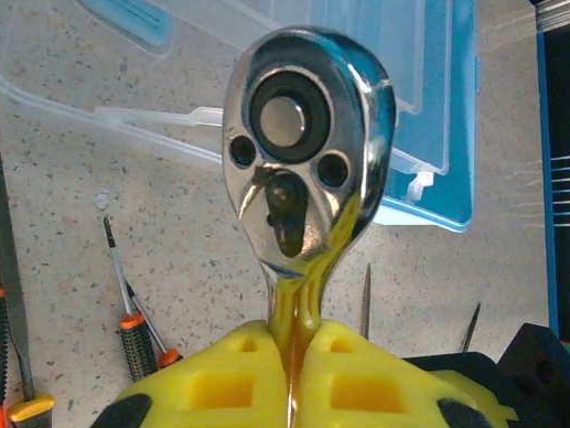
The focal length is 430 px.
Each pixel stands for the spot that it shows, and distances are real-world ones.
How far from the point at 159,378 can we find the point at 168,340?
17.3 centimetres

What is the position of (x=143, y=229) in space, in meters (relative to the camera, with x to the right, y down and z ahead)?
(-0.074, 0.008, 0.226)

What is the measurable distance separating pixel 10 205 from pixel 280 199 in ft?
0.53

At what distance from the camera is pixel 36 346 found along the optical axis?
191 millimetres

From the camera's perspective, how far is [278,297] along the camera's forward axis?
8.4 centimetres

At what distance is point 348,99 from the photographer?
7.0 cm

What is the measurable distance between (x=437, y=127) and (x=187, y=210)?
0.495 ft

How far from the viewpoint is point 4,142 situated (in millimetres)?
185

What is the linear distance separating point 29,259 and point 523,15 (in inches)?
29.05

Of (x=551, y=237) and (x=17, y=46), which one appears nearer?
(x=17, y=46)

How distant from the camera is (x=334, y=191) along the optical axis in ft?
0.24

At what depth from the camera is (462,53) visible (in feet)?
1.11

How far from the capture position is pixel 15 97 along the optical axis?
188mm

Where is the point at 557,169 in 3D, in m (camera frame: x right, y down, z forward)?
(0.449, -0.074, 0.697)

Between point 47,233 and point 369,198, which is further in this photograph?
point 47,233

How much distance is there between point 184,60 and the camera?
0.24 m

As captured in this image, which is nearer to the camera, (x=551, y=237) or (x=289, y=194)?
(x=289, y=194)
